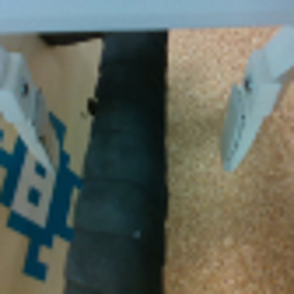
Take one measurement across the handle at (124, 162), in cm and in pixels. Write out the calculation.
True span ~ 2.7 cm
Endpoints: (86, 161), (163, 164)
Span in the image = sqrt((163 - 86)**2 + (164 - 161)**2) = 77 px
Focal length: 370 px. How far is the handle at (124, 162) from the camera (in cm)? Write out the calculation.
Depth = focal length * true span / span in the image = 370 * 2.7 / 77 = 13.0 cm
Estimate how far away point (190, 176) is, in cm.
29.9
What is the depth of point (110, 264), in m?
0.108
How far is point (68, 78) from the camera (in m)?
0.240
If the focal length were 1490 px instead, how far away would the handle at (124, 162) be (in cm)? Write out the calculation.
Depth = focal length * true span / span in the image = 1490 * 2.7 / 77 = 52.2 cm
